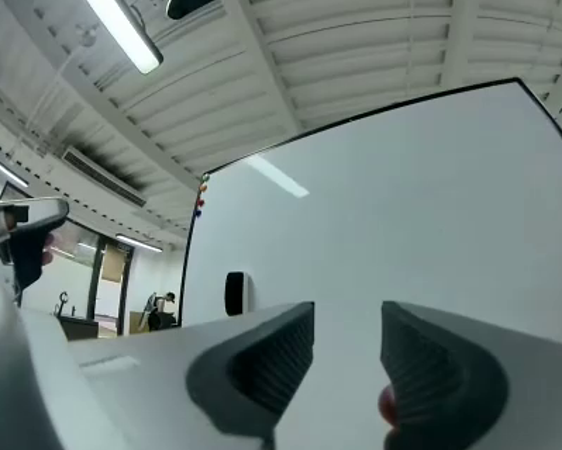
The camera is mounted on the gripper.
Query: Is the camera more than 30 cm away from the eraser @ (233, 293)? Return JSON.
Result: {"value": true}
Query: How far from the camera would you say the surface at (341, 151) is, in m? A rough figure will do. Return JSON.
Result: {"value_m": 0.55}
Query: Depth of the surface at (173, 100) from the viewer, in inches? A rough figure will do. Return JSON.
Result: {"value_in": 75}
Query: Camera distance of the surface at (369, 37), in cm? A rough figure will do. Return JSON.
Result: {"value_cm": 115}
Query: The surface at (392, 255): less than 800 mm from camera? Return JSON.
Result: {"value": true}
